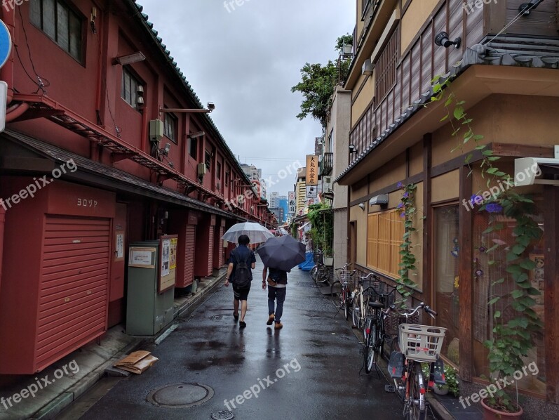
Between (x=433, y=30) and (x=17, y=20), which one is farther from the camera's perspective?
(x=433, y=30)

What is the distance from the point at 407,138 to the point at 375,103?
3896mm

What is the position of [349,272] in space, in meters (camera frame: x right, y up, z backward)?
(2.14, -1.89, -11.52)

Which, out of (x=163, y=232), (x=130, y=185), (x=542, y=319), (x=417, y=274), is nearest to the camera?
(x=542, y=319)

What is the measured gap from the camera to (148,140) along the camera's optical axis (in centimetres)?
934

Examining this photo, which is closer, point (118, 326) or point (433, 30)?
point (433, 30)

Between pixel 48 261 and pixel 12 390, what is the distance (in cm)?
154

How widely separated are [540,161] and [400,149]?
3906 mm

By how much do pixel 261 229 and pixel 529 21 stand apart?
30.6 feet

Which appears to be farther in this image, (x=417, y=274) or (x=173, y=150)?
(x=173, y=150)

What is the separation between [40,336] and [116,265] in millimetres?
2588

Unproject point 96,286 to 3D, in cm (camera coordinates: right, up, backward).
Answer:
(-291, -122, -602)

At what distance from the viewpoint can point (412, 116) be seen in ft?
18.8

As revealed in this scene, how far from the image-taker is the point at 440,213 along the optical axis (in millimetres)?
6364

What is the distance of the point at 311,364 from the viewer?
20.8ft

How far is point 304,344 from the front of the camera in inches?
294

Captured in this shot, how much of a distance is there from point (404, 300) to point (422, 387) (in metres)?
2.95

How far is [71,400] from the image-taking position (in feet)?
15.6

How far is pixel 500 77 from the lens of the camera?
406cm

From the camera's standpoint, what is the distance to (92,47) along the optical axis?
262 inches

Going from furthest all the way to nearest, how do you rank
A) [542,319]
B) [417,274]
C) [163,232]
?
[163,232]
[417,274]
[542,319]

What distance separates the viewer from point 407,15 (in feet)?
26.3

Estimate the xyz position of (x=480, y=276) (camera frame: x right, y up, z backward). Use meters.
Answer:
(2.65, -0.87, -4.97)
